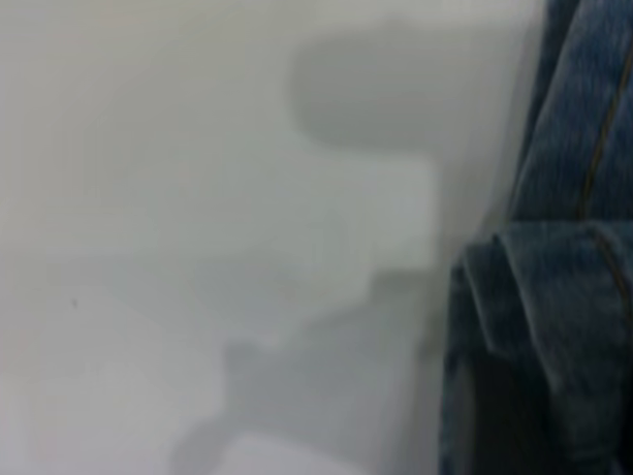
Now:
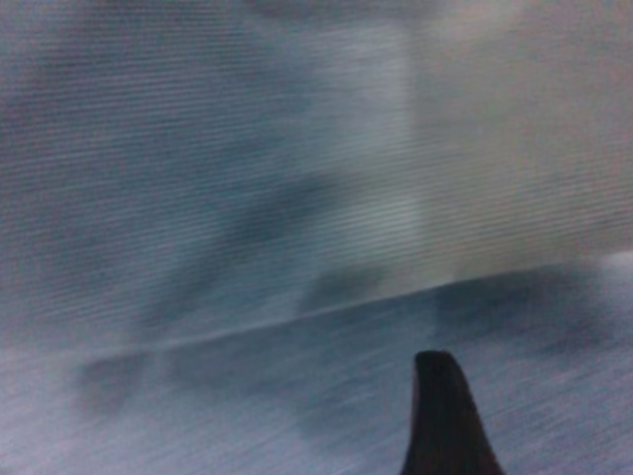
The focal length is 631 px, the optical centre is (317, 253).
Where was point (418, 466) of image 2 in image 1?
on the gripper
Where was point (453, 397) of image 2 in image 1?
on the gripper
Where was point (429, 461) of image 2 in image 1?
on the gripper
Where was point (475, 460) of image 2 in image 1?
on the gripper
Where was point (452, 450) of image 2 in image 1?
on the gripper
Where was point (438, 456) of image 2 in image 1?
on the gripper
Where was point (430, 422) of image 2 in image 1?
on the gripper
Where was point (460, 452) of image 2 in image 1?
on the gripper
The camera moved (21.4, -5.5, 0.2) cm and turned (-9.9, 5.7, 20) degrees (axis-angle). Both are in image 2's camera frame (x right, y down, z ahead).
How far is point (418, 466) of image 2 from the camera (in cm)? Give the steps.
Same point in image 1: it moves with the camera, so can't triangulate
Depth ≈ 8.7 cm
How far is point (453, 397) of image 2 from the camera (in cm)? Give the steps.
Same point in image 1: it moves with the camera, so can't triangulate
Depth ≈ 10.6 cm
